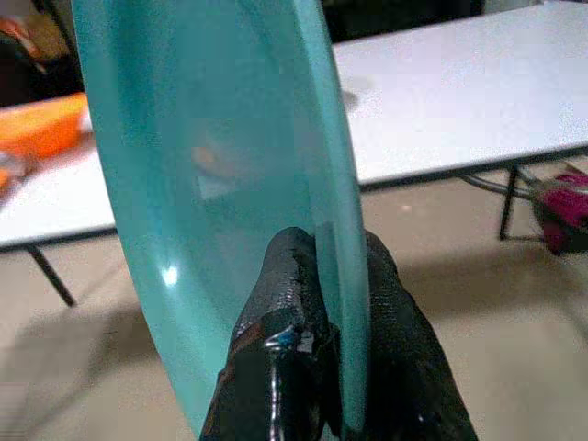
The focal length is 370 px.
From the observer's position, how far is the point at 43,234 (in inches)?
15.45

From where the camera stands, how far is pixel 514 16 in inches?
33.37

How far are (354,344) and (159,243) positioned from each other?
168 millimetres

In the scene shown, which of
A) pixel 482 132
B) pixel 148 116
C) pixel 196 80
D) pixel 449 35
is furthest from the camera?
pixel 449 35

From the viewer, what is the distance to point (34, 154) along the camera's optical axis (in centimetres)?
57.3

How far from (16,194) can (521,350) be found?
40.59 inches

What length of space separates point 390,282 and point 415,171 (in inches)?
12.46

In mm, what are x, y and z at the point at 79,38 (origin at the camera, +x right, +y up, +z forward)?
(-93, 77, 161)

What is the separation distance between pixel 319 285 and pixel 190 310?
0.140m

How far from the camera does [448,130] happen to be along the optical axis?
41.6 centimetres

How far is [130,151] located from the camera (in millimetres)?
193

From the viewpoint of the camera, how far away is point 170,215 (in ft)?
0.656

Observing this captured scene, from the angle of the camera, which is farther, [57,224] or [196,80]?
[57,224]

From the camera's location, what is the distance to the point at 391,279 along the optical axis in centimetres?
7.1

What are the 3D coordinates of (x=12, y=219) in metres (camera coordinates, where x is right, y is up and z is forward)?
(-0.334, -0.003, 0.440)

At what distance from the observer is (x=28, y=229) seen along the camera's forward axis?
40.9cm

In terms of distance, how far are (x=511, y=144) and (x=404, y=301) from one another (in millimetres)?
367

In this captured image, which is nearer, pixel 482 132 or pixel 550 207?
pixel 482 132

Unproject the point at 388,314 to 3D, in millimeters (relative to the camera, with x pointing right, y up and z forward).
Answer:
(16, -17, 64)

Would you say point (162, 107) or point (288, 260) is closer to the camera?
point (288, 260)

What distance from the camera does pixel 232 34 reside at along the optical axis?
0.337 ft

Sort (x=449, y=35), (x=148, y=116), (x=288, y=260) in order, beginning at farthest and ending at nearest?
(x=449, y=35) → (x=148, y=116) → (x=288, y=260)

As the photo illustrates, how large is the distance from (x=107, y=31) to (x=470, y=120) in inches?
15.14
